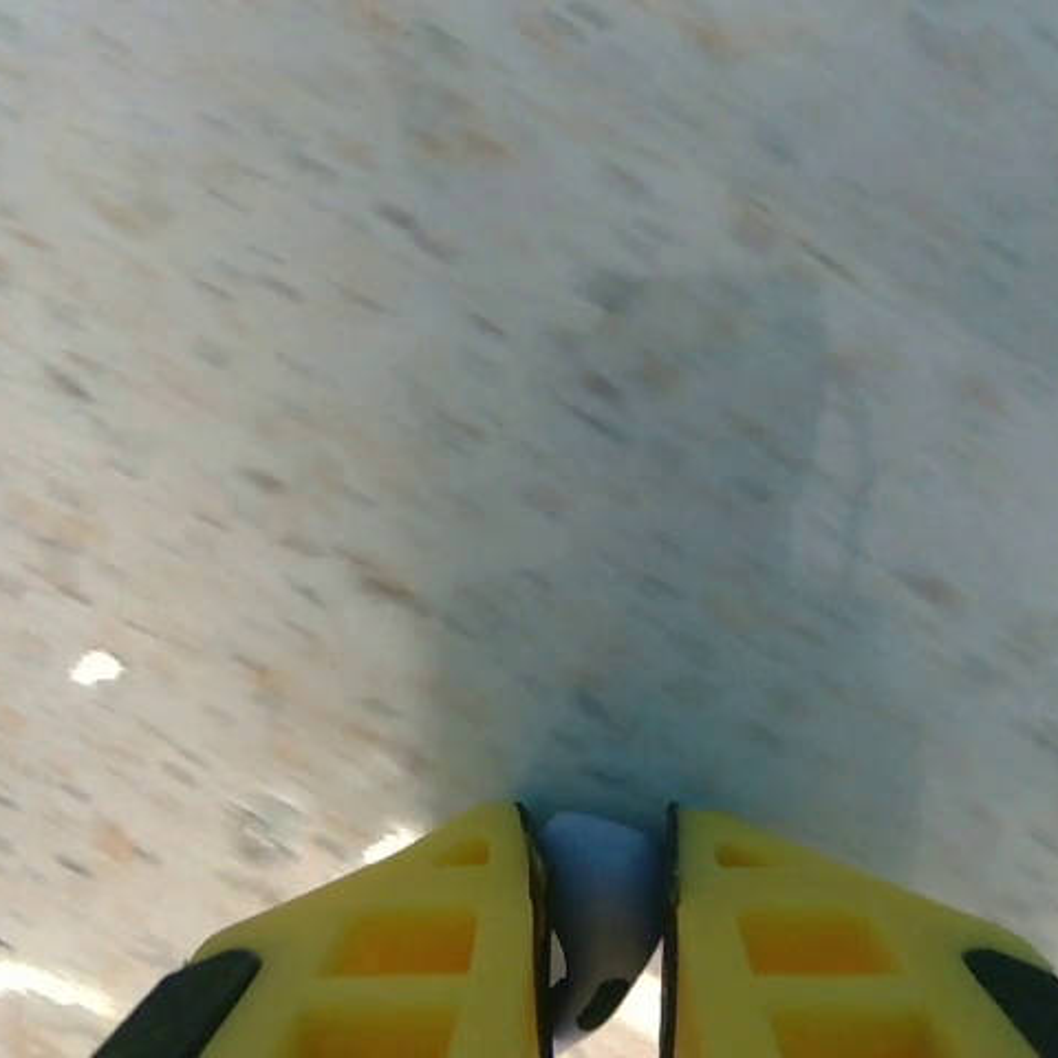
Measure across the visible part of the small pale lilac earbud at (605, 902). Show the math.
Actual span ~ 2.0 cm
Edge pixels: (598, 817), (615, 1010)
Apparent span = sqrt((615 - 598)**2 + (1010 - 817)**2) = 194 px
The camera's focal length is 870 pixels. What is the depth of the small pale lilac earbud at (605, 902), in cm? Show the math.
Depth = focal length * actual span / apparent span = 870 * 2.0 / 194 = 9.0 cm
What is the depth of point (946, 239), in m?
0.08
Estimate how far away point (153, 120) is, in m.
0.09
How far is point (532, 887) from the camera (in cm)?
7.2
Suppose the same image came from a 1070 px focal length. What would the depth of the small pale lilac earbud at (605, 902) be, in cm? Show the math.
Depth = focal length * actual span / apparent span = 1070 * 2.0 / 194 = 11.0 cm
